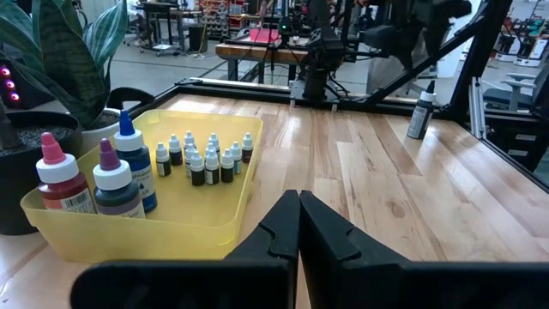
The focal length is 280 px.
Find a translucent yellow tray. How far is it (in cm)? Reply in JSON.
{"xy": [190, 230], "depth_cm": 21.7}
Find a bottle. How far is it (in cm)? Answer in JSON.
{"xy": [63, 188], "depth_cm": 23.2}
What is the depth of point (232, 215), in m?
0.334
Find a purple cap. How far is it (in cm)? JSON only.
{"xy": [109, 162], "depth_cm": 22.2}
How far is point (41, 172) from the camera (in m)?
0.224
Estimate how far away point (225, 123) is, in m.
0.444
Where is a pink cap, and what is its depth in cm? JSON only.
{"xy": [52, 153], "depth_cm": 22.6}
